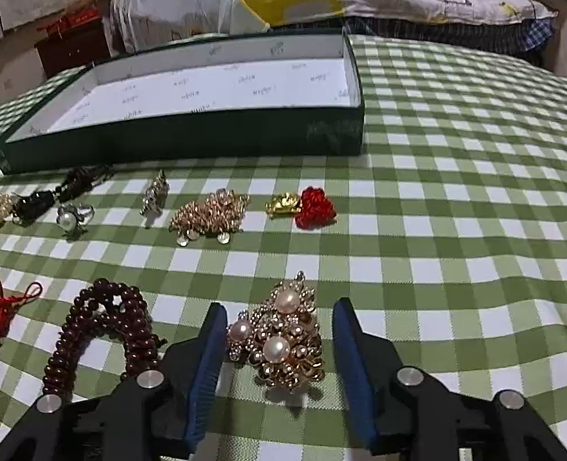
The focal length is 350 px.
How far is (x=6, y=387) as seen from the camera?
0.379ft

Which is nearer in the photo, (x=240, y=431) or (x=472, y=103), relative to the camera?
(x=240, y=431)

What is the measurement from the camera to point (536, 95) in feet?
0.97

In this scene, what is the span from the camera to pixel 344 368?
10.0cm

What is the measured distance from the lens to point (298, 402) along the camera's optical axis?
0.12 m

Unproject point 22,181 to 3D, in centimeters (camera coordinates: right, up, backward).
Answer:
(-23.4, 4.4, -24.7)

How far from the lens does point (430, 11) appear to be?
0.70 meters

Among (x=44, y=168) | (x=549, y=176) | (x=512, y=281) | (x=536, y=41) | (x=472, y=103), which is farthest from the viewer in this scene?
(x=536, y=41)

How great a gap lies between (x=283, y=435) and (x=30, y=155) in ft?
0.94

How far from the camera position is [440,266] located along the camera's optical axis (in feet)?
0.50

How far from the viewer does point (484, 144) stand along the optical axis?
0.731ft

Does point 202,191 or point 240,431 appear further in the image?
point 202,191

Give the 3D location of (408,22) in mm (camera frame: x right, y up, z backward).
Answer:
(305, 500, -696)

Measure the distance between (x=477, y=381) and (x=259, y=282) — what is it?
0.10 m

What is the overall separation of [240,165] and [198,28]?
25.54 inches

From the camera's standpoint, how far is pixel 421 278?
5.85 inches

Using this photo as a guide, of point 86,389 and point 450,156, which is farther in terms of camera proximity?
point 450,156

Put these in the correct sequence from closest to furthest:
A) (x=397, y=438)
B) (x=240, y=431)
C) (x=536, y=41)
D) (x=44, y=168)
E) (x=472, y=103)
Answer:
(x=397, y=438) → (x=240, y=431) → (x=44, y=168) → (x=472, y=103) → (x=536, y=41)

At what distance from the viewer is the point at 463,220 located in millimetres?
171

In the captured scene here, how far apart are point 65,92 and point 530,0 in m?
1.66

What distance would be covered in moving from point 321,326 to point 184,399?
2.93 inches

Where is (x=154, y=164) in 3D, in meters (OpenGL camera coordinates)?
(-0.092, 0.047, -0.234)

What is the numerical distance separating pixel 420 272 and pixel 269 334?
75 millimetres
